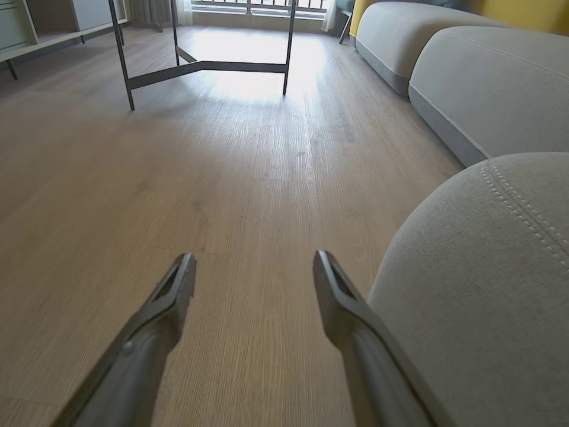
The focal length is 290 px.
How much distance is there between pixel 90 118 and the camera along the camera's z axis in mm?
1020

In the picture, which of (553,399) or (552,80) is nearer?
(553,399)

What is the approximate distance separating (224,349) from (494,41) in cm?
102.9

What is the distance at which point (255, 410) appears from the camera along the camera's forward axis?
37.8cm

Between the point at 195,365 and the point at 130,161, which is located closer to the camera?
the point at 195,365

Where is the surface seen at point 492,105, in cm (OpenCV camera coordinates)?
(52.5, -27.4, 78.4)

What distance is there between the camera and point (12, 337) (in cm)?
40.1

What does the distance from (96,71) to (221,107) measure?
874mm

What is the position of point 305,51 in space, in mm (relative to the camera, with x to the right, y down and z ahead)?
(149, -1158, 2106)

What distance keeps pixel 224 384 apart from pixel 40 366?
0.888 feet

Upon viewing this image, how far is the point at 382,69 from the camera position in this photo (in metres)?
1.564

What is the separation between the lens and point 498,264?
205 mm

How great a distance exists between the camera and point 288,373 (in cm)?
41.9

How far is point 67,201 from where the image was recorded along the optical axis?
0.657 meters

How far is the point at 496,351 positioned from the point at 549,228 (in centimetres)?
8.2

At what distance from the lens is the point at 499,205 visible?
0.226 metres

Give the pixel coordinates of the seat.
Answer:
(524,284)
